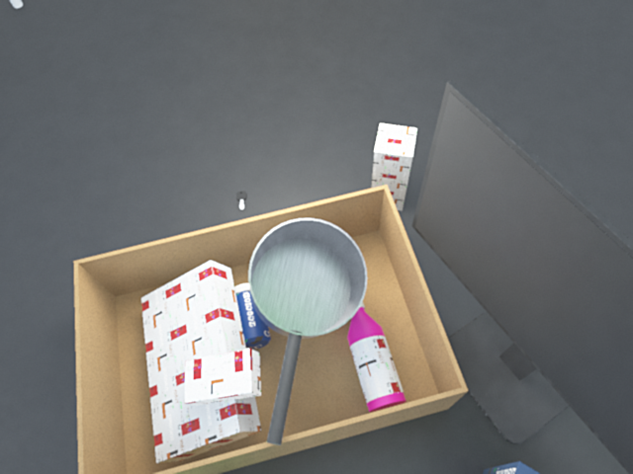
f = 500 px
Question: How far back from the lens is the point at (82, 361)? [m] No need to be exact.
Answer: 0.83

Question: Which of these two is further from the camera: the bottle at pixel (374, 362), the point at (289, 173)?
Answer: point at (289, 173)

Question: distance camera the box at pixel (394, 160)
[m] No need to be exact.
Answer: 0.97

